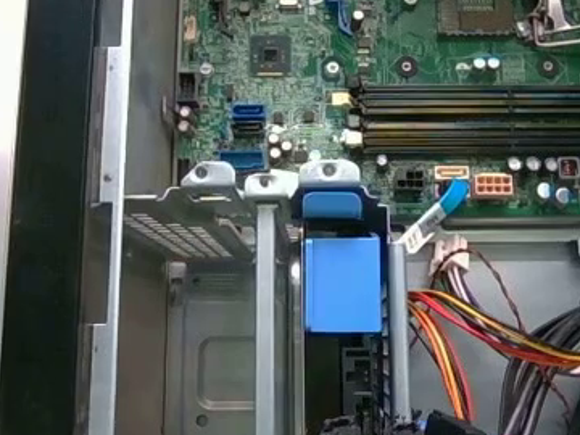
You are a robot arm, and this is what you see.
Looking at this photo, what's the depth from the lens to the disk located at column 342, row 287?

About 17.7 centimetres.

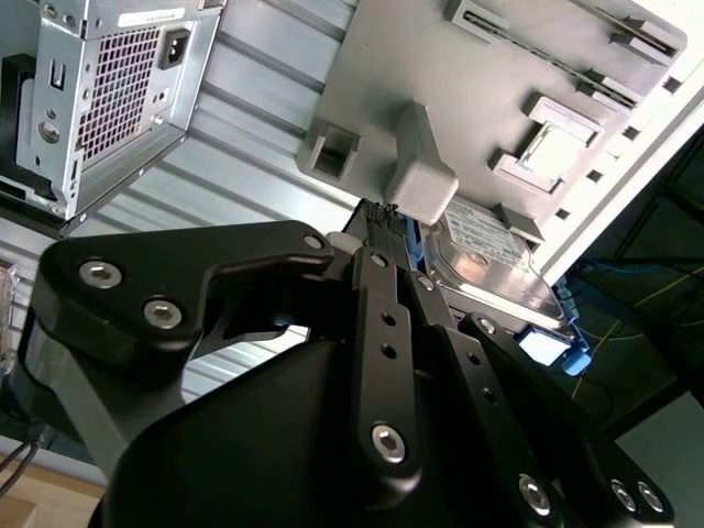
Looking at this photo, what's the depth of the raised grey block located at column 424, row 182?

About 21.6 centimetres.

